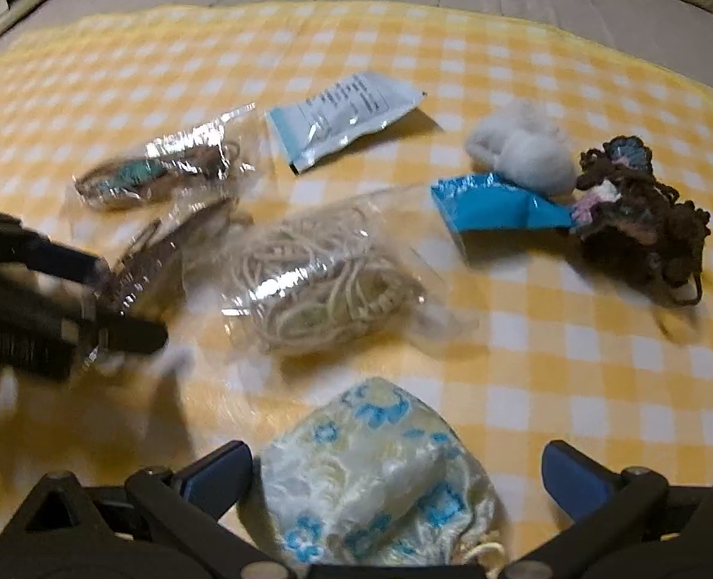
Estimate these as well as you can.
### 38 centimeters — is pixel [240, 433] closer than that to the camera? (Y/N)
Y

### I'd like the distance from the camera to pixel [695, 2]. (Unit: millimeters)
462 millimeters

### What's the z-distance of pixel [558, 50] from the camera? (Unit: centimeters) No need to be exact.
33 centimeters

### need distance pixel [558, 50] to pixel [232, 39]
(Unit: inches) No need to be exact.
12 inches

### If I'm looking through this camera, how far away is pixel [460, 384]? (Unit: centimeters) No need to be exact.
18 centimeters

